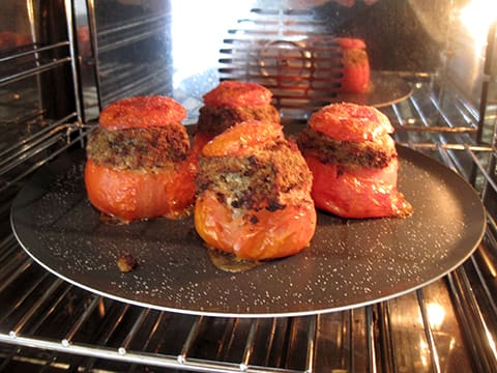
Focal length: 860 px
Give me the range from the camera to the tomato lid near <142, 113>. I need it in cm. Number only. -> 64.6
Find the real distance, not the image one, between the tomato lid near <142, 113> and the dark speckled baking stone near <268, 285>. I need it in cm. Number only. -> 17.7
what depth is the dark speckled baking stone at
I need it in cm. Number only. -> 55.4
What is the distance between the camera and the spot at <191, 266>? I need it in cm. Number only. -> 57.7
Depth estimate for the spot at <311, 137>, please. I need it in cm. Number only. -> 66.9
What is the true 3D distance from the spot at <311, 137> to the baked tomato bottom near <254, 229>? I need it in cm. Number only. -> 12.2
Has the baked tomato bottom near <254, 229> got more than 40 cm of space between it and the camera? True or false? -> True
